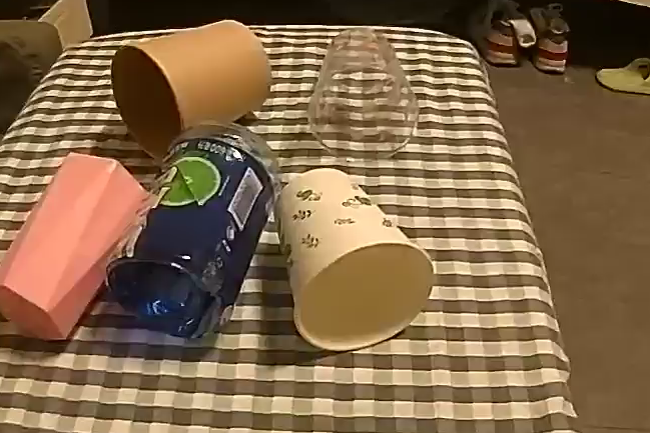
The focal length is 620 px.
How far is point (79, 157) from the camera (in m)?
0.342
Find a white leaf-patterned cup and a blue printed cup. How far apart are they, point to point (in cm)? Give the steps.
White leaf-patterned cup: pixel (354, 258), depth ≈ 27.9 cm
Blue printed cup: pixel (196, 232), depth ≈ 30.0 cm
Gap across the image ≈ 7.5 cm
Depth gap = 30.0 - 27.9 = 2.1 cm
Straight-line distance = sqrt(gap across the image^2 + depth gap^2) = sqrt(7.5^2 + 2.1^2) = 7.8 cm
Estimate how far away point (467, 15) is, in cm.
156.9
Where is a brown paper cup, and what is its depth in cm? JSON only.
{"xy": [187, 81], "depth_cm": 37.9}
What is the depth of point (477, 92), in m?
0.474
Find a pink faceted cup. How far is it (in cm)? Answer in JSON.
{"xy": [68, 247], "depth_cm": 31.4}
